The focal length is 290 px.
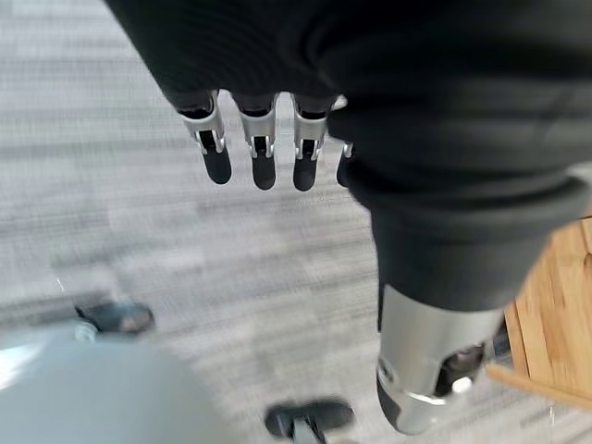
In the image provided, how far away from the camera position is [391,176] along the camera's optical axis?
0.065 meters

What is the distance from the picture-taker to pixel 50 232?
1.609 feet

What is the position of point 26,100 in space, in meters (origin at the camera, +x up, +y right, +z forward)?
(0.249, -0.483, 0.503)

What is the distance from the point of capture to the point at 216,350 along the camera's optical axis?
545mm

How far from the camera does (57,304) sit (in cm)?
48.2

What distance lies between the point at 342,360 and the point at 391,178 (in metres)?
0.624

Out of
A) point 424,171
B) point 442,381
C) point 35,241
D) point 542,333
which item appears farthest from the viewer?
point 542,333

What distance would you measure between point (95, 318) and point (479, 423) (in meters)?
0.904

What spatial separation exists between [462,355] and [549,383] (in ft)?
2.624

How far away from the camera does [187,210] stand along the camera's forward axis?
55.6 cm

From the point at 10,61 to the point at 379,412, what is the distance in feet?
3.277

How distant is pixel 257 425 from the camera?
55.7 centimetres

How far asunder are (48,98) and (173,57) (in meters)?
0.640

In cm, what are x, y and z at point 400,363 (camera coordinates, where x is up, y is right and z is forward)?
(-3.9, 3.2, 9.2)

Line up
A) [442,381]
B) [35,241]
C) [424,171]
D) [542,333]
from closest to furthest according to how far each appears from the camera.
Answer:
1. [424,171]
2. [442,381]
3. [35,241]
4. [542,333]

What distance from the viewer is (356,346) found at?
2.086 feet

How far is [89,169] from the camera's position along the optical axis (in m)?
0.520

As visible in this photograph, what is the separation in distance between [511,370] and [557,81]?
2.958ft

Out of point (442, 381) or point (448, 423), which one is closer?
point (442, 381)

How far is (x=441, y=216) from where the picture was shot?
6.1 centimetres

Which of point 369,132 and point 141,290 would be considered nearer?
point 369,132

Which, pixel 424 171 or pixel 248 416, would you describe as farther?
pixel 248 416

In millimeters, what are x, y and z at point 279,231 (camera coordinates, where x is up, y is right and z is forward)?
(19, -43, 604)
